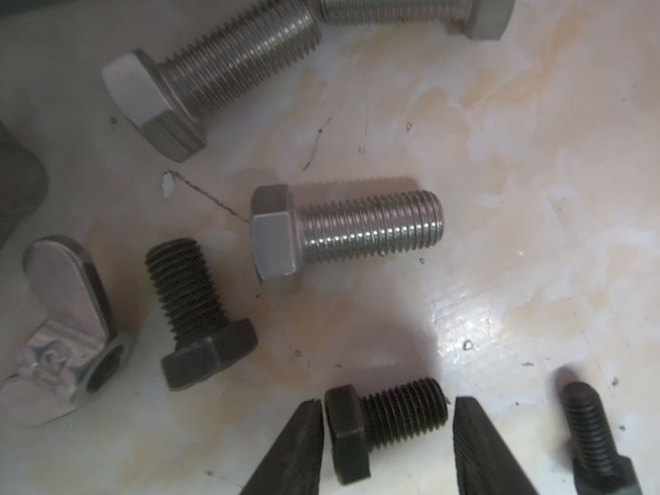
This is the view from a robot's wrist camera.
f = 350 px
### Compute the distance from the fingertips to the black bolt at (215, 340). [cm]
4.9 centimeters

